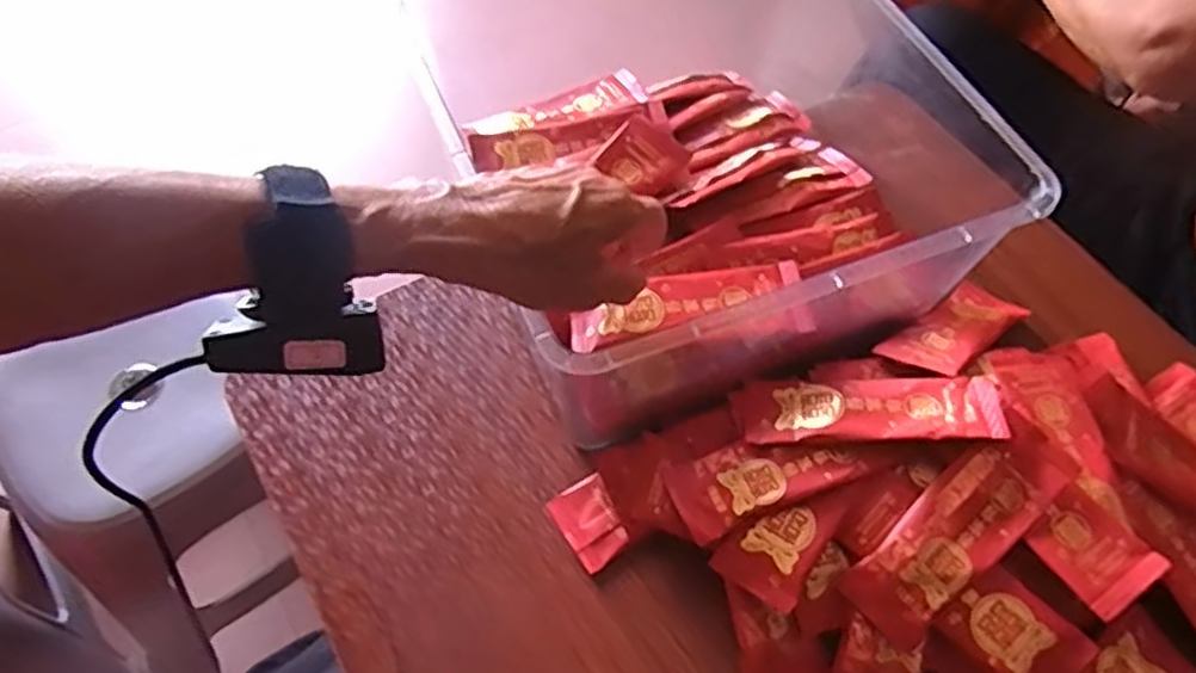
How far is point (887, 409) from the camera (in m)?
0.463
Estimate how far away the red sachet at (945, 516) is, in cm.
44.0
